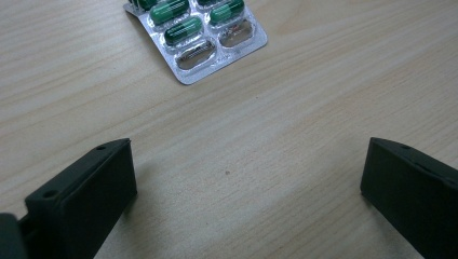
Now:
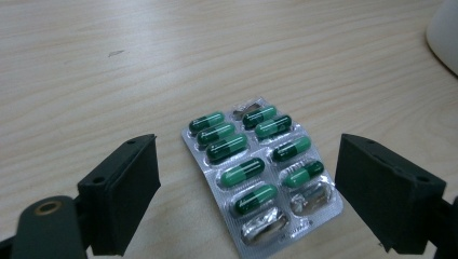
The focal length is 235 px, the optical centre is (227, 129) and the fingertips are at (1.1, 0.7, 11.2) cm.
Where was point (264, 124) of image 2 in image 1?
out of view
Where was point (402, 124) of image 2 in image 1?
out of view
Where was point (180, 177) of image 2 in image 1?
[125, 38]
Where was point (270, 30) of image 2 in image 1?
out of view
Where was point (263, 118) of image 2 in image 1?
out of view
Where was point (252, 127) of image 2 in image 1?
out of view
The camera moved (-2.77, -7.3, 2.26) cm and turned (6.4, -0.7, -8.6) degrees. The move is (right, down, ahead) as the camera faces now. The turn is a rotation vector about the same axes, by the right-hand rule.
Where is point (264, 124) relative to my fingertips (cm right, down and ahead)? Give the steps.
Match in image 1: out of view, so can't triangulate
Depth ≈ 12.7 cm
Right of the camera = (x - centre x) · depth / focal length = (264 - 227) · 12.7 / 235 = 2.0 cm
Down from the camera = (y - centre y) · depth / focal length = (124 - 129) · 12.7 / 235 = -0.3 cm
From the fingertips = (right, down, depth) - fingertips = (2.0, -0.3, 12.7) - (1.1, 0.7, 11.2) = (0.9, -1.0, 1.5) cm
Between the fingers? no
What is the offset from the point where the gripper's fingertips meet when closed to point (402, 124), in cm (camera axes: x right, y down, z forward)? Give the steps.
Match in image 1: out of view, so can't triangulate
Depth ≈ 15.4 cm
Right of the camera = (x - centre x) · depth / focal length = (402 - 227) · 15.4 / 235 = 11.5 cm
Down from the camera = (y - centre y) · depth / focal length = (124 - 129) · 15.4 / 235 = -0.3 cm
From the fingertips = (right, down, depth) - fingertips = (11.5, -0.3, 15.4) - (1.1, 0.7, 11.2) = (10.4, -1.0, 4.2) cm
Between the fingers? no
